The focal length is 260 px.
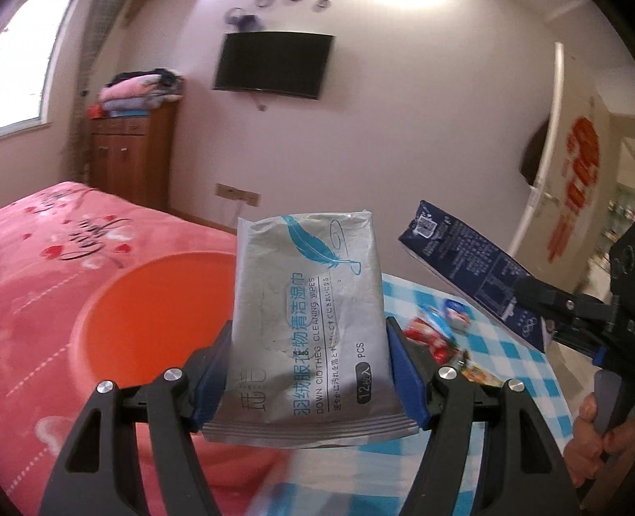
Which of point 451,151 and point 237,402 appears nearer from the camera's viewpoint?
point 237,402

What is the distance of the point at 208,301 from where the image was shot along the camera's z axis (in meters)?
0.27

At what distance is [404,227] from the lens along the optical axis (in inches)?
57.91

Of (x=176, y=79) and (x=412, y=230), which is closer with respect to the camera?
(x=412, y=230)

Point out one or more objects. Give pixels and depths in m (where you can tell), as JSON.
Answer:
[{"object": "dark blue milk carton", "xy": [471, 269], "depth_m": 0.132}, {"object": "orange basin", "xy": [156, 310], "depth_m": 0.226}, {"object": "pink cover", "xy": [44, 256]}]

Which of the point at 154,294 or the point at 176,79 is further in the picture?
the point at 176,79

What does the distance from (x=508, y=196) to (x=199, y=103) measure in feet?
6.97

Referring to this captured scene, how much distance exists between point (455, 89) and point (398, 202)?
79.2 cm

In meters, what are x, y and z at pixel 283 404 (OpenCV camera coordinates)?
(-0.013, 0.056, 0.085)

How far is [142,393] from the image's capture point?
61 millimetres

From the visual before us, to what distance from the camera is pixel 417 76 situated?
3.513 feet

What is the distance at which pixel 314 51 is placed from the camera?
3.478 feet

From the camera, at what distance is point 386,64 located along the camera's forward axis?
1078mm

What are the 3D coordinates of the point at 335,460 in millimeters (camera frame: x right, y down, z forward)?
(21, 213, 204)

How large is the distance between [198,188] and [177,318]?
1696mm

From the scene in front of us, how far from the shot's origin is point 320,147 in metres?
1.39

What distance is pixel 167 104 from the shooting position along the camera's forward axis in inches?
50.92

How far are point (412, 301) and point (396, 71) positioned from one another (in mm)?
1290
